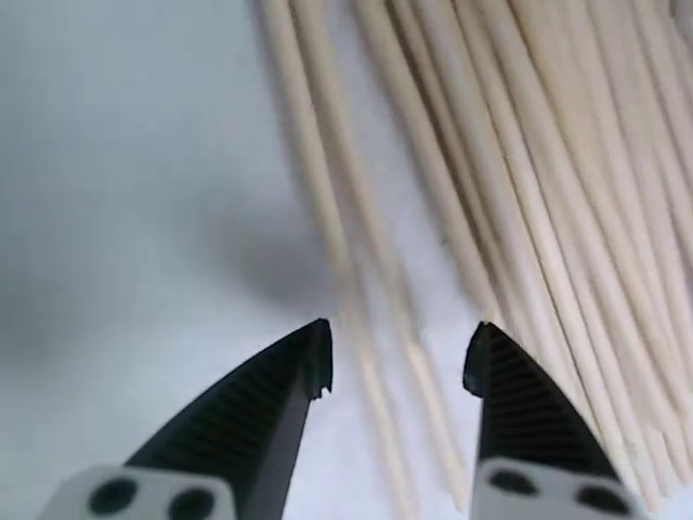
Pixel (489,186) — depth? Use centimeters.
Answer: It's roughly 14.4 cm from the lens.
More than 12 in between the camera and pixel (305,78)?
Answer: No.
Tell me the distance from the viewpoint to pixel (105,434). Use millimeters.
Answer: Close to 156 mm.
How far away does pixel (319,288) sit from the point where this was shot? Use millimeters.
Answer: 151 mm from the camera.
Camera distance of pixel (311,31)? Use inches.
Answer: Looks like 5.0 in.
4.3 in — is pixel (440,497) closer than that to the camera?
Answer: No.
